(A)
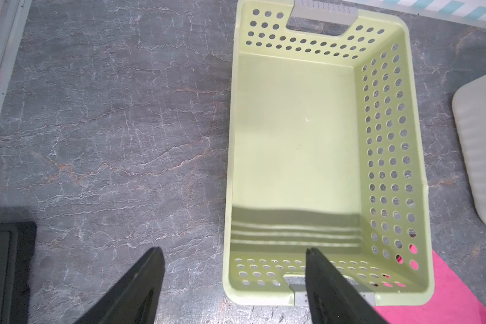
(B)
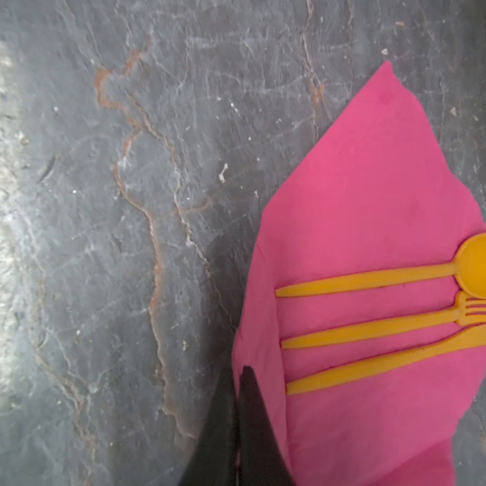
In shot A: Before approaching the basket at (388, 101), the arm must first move 8.2 in right and 1.0 in up.
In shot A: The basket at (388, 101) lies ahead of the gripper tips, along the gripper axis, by 7.7 in.
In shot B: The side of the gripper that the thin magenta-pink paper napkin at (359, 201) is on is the right.
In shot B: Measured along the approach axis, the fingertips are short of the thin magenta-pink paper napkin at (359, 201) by 3.1 in.
